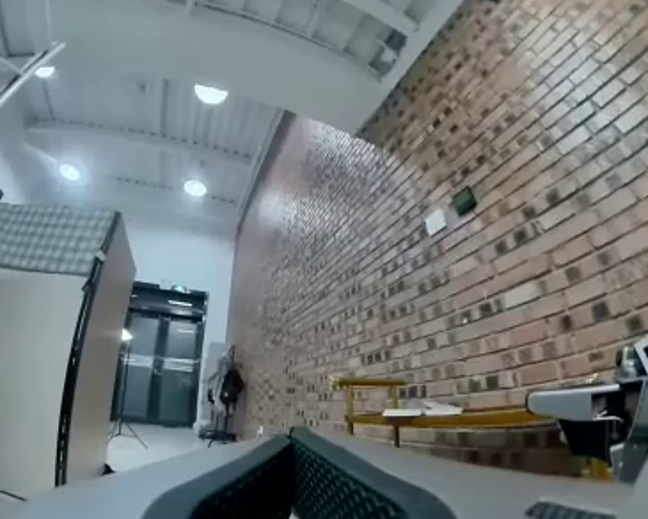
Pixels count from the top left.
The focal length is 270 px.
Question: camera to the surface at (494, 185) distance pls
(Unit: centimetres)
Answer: 91.7 centimetres

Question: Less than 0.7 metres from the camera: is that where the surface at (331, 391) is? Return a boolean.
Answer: false

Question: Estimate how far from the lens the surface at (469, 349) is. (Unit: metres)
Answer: 0.856 metres

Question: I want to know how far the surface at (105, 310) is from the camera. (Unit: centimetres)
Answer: 135.6 centimetres

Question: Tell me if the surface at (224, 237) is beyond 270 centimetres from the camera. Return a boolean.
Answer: true

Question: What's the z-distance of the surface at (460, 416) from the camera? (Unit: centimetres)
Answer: 49.7 centimetres

